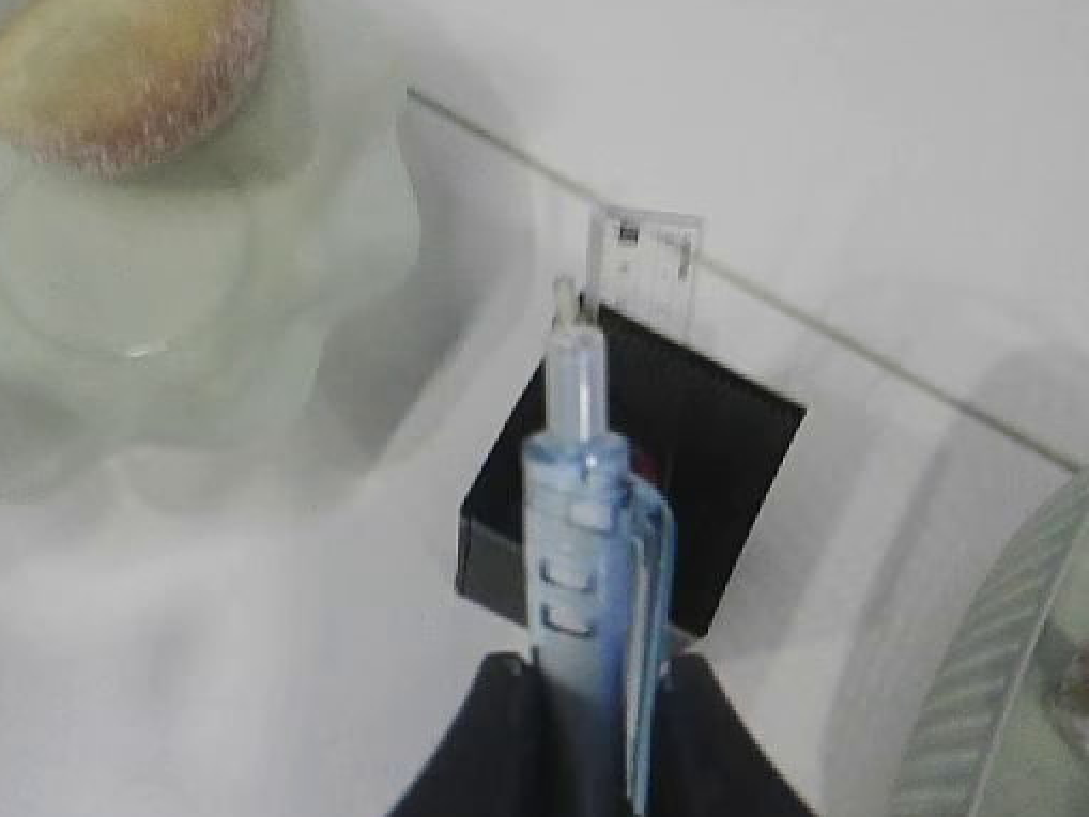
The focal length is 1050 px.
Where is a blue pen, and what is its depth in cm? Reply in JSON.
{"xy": [600, 527], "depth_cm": 10.7}
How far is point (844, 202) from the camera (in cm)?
43.8
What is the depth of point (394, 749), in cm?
35.4
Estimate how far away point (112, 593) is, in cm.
35.9
